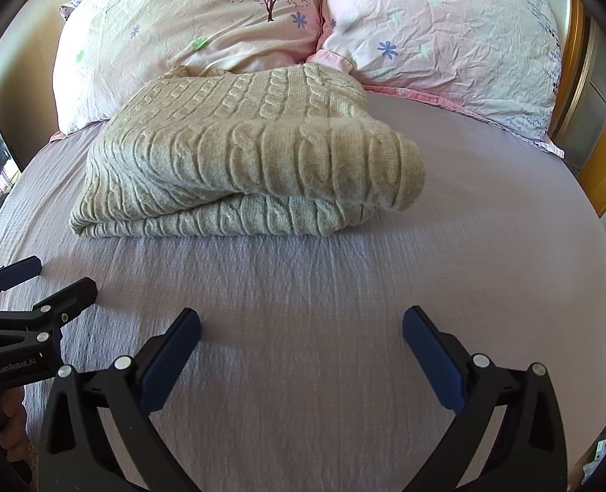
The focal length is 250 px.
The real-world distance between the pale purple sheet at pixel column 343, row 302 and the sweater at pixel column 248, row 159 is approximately 0.077 m.
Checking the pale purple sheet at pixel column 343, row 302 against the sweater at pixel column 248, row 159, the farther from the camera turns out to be the pale purple sheet.
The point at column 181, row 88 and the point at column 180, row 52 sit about 0.134 m from each other.
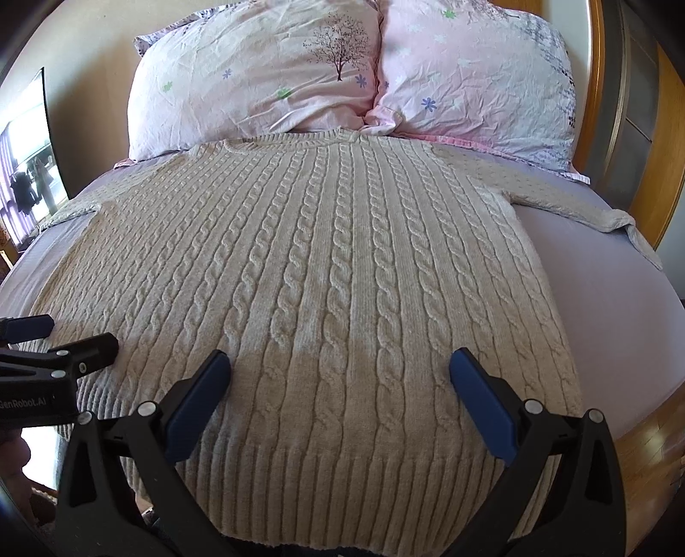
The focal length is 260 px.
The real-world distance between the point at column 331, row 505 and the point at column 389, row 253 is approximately 0.146 m.
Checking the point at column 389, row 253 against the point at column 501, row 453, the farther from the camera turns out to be the point at column 389, row 253.
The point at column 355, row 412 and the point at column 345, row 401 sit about 0.007 m from each other.
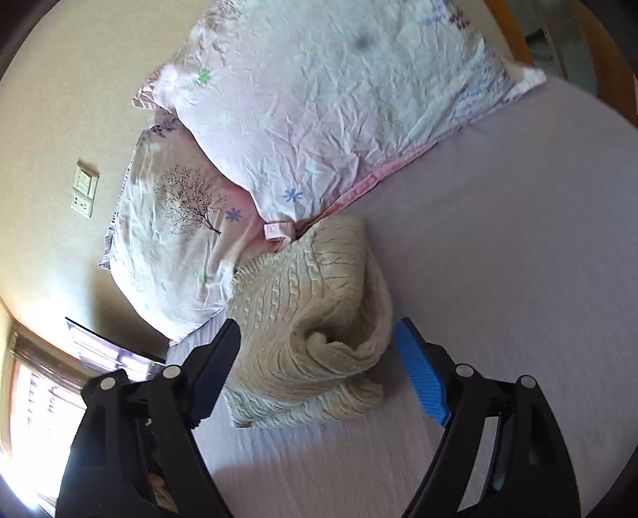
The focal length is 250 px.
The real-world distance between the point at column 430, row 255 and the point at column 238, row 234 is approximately 0.291 m.
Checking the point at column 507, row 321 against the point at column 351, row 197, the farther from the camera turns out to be the point at column 351, row 197.
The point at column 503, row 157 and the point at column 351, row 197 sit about 0.203 m from each other.
